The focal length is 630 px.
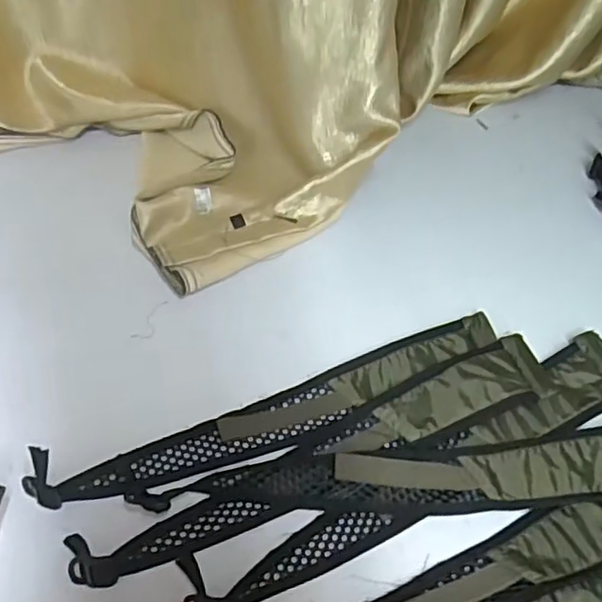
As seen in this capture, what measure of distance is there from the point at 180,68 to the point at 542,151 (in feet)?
1.69

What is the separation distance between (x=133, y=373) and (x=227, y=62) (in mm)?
397

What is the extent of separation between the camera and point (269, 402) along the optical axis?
59.3cm

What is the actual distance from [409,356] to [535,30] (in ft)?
1.68

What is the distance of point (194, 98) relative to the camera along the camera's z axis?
867mm

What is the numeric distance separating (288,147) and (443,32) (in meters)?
0.24

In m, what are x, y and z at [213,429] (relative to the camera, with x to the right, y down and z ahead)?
(-0.079, 0.116, 0.567)

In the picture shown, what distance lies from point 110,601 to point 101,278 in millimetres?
339

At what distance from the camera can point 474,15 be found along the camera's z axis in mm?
801

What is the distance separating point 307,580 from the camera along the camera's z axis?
0.49 m

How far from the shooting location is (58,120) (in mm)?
839

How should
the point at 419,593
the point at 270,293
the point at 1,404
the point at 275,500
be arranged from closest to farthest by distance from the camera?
1. the point at 419,593
2. the point at 275,500
3. the point at 1,404
4. the point at 270,293

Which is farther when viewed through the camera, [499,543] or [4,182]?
[4,182]

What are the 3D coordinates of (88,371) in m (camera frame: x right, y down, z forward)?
(-0.209, 0.069, 0.618)

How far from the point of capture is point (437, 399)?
0.58 m

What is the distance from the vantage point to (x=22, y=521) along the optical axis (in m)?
0.51

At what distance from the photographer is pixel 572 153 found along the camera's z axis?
2.875ft

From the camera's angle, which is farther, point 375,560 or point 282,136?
point 282,136

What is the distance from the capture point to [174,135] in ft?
2.81

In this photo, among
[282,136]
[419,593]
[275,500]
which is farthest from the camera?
[282,136]

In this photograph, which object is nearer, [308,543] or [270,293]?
[308,543]

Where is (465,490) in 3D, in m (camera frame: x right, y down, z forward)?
(0.138, 0.159, 0.529)

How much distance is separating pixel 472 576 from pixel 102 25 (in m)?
0.79
